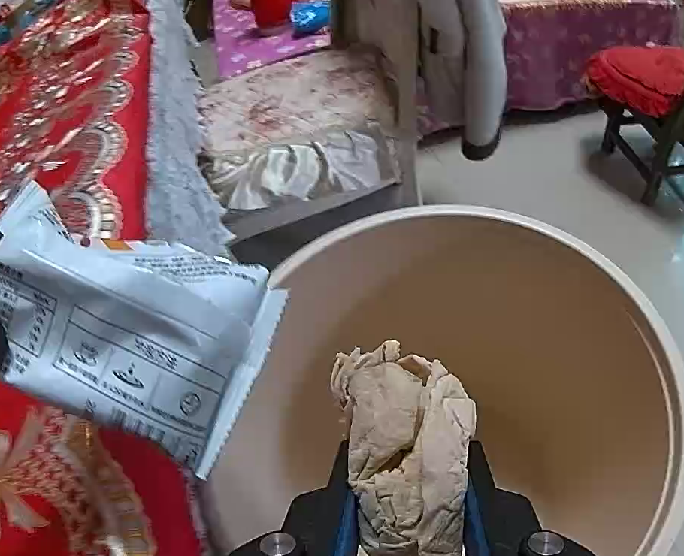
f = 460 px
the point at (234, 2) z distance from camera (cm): 143.6
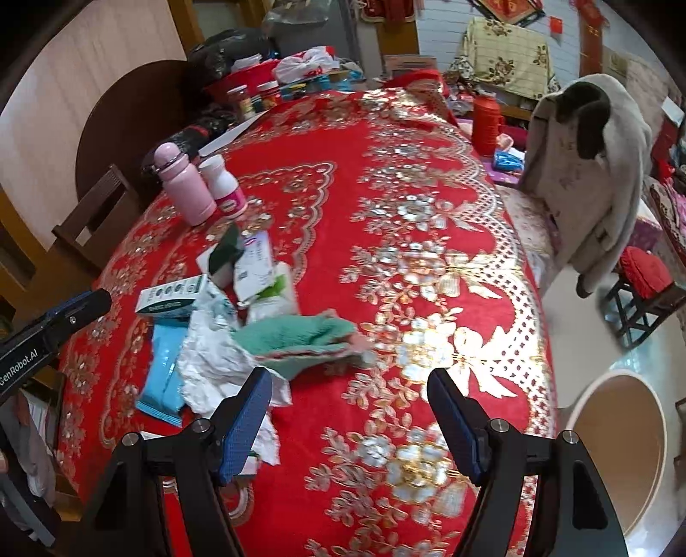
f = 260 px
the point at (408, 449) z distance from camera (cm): 18.3
